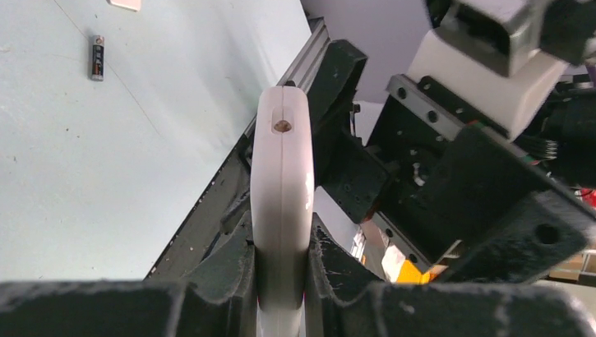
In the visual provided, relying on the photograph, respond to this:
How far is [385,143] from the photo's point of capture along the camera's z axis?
20.6 centimetres

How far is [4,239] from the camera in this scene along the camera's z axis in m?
0.272

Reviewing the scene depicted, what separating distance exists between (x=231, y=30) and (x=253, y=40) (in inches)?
2.13

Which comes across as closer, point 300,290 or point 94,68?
point 300,290

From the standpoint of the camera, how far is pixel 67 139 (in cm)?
31.3

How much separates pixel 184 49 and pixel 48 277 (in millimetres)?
287

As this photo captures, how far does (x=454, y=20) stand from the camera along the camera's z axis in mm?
151

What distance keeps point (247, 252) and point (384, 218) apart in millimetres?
139

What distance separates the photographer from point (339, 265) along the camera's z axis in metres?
0.087

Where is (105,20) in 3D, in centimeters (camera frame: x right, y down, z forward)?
(-19.1, -14.6, 34.3)

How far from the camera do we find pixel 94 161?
0.335 m

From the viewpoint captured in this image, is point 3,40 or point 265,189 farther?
point 3,40

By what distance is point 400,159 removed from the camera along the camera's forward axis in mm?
202

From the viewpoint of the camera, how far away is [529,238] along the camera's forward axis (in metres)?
0.128

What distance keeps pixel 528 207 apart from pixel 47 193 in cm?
34.6

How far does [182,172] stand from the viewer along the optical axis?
0.433m

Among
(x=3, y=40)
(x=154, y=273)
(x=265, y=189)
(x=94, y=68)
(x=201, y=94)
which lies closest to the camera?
(x=265, y=189)

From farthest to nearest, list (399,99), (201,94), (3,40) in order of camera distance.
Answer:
(201,94), (3,40), (399,99)

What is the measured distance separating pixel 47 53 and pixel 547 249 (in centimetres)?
37.3

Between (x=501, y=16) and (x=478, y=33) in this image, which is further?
(x=478, y=33)

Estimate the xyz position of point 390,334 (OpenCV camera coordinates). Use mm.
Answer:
(8, 15, 32)

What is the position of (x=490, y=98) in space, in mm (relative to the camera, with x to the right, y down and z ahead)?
(83, -30, 155)

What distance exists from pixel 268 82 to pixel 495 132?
47.7 centimetres
